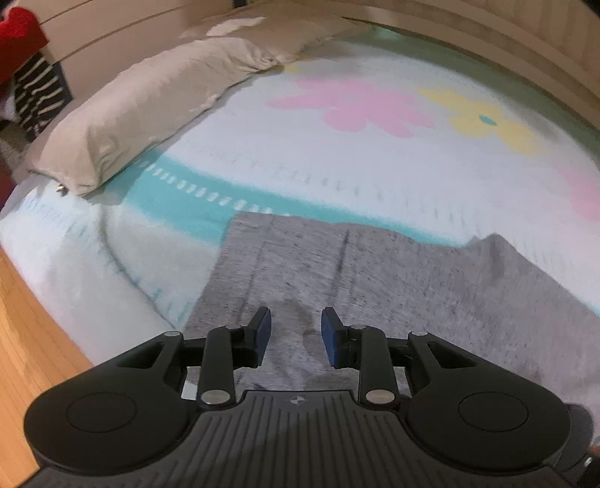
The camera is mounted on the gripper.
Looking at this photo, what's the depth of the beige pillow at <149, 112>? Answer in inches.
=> 14.0 in.
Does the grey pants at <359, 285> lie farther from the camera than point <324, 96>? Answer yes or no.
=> No.
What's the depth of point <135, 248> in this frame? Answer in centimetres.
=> 28.1 cm.
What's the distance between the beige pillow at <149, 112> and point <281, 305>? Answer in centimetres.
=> 37.1 cm.
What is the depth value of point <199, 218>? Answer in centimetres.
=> 30.6 cm.
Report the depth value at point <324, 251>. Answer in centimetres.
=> 25.5 cm.
